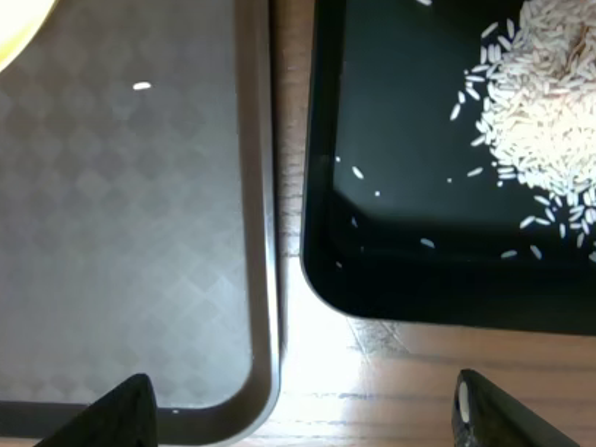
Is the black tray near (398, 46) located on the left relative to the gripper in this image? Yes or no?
No.
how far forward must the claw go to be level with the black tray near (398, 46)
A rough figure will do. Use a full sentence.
In the pointing direction, the distance still to close between the jaws and the black tray near (398, 46) is 0.12 m.
